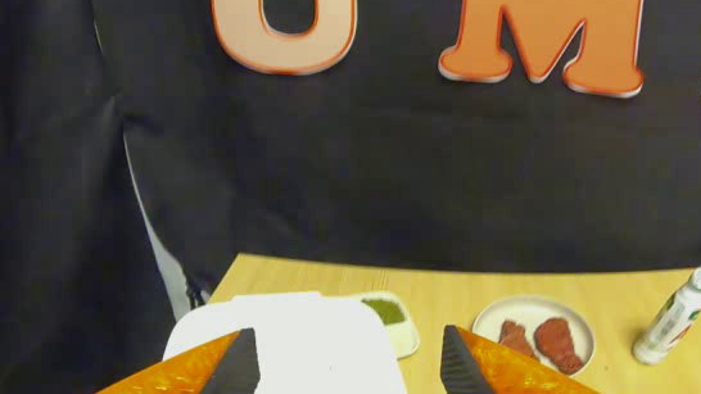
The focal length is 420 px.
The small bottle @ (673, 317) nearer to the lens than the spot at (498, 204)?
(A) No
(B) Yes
(B) Yes
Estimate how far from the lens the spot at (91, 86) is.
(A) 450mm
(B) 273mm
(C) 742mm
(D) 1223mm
(C) 742mm
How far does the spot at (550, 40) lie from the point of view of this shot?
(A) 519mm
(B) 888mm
(A) 519mm
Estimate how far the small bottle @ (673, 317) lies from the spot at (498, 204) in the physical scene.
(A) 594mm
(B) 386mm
(B) 386mm
